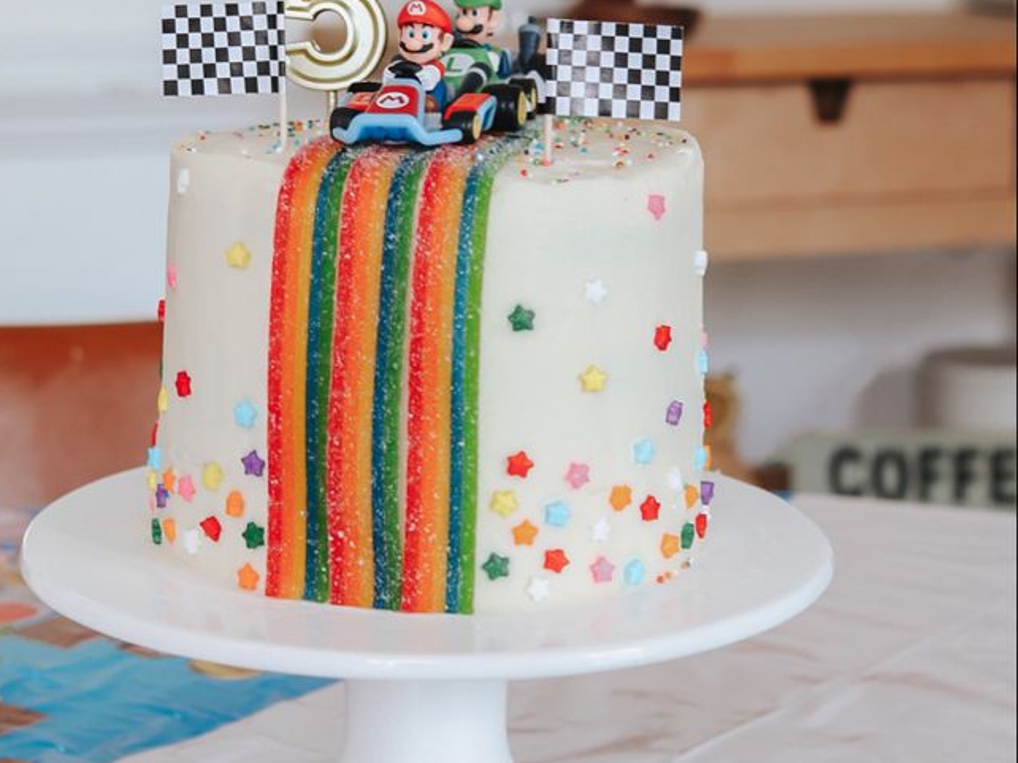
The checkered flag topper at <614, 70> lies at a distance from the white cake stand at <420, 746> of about 0.3 m.
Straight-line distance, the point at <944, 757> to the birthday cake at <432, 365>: 0.4 m.
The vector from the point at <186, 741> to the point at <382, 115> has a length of 0.4 m.
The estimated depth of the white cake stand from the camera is 1.3 m.
